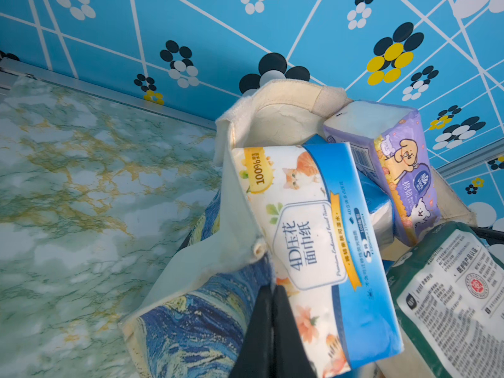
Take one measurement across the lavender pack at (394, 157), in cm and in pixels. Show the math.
True size ~ 14.4 cm
Opposite edges: (354, 101), (439, 218)
Apparent size = sqrt((439 - 354)**2 + (218 - 101)**2) = 145 px
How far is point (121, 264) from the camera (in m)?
0.292
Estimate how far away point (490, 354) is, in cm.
15.7
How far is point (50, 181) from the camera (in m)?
0.291
